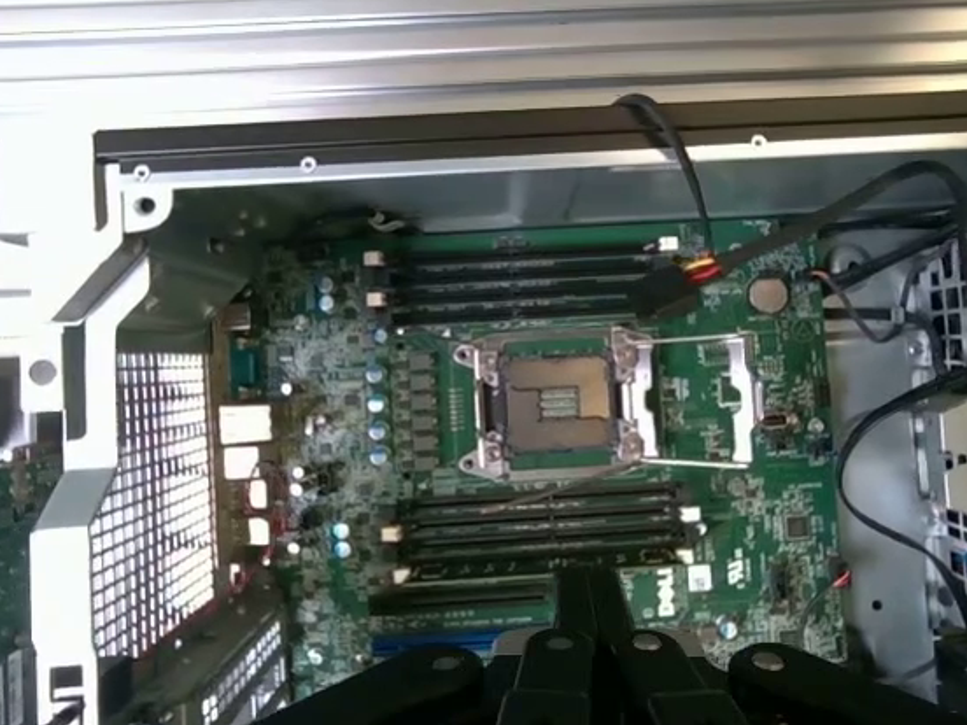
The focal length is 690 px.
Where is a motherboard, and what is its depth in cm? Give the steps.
Position in the image: (487, 429)
Edges: (261, 468), (829, 429)
Apparent span = √((829 − 261)² + (468 − 429)²) = 569 px
Physical span ≈ 28.7 cm
Depth = focal length × physical span / apparent span = 690 × 28.7 / 569 = 34.8 cm
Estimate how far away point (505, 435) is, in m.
0.350
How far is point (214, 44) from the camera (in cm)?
37.7
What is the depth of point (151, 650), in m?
0.256
